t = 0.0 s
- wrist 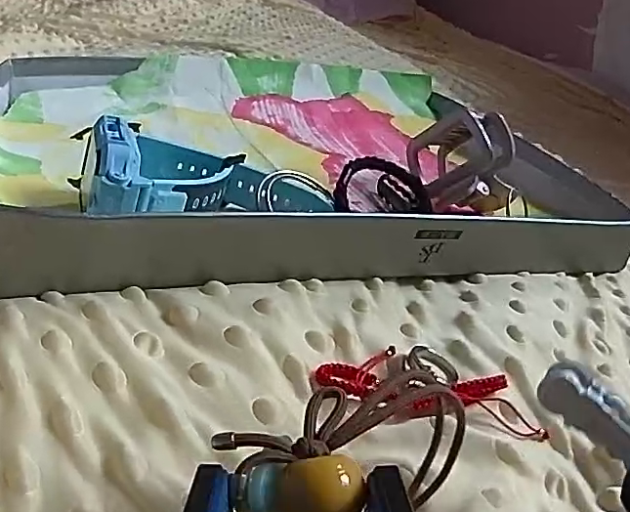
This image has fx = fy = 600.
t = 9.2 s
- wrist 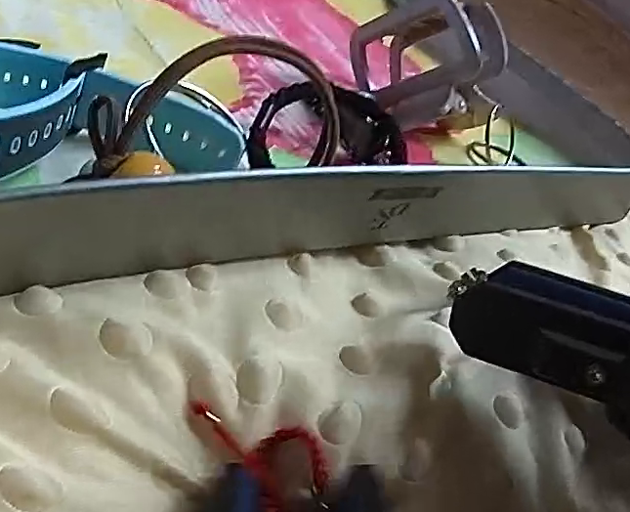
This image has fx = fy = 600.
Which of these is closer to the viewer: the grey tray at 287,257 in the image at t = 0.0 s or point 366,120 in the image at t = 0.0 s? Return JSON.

{"answer": "grey tray at 287,257 in the image at t = 0.0 s"}

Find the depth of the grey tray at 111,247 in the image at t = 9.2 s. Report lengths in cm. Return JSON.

{"answer_cm": 12.3}

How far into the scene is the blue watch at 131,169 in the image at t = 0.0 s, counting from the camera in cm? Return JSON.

{"answer_cm": 21.4}

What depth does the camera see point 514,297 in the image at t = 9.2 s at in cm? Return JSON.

{"answer_cm": 13.5}

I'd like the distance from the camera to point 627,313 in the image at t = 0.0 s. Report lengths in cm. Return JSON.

{"answer_cm": 27.4}

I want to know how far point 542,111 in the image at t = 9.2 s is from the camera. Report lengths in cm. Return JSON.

{"answer_cm": 29.6}

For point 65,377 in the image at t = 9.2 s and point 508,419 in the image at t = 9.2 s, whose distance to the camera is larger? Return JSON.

{"answer": "point 508,419 in the image at t = 9.2 s"}

